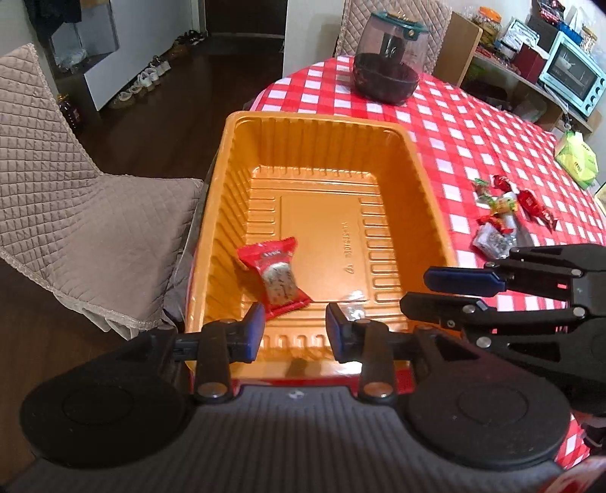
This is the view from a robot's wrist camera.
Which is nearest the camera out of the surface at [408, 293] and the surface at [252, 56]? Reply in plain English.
Between the surface at [252, 56] and the surface at [408, 293], the nearer to the camera turns out to be the surface at [408, 293].
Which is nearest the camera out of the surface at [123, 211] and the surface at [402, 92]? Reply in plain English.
Between the surface at [402, 92] and the surface at [123, 211], the nearer to the camera turns out to be the surface at [402, 92].
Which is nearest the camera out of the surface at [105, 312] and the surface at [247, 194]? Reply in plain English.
Between the surface at [247, 194] and the surface at [105, 312], the nearer to the camera turns out to be the surface at [247, 194].
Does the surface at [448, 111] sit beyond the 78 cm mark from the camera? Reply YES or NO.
NO
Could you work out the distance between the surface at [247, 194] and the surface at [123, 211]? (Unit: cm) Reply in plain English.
Measured in 3D, the distance from the surface at [247, 194] to the surface at [123, 211] is 56.4 cm.
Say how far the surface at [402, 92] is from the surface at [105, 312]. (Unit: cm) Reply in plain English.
Taking depth into account, the surface at [402, 92] and the surface at [105, 312] are 78.3 cm apart.
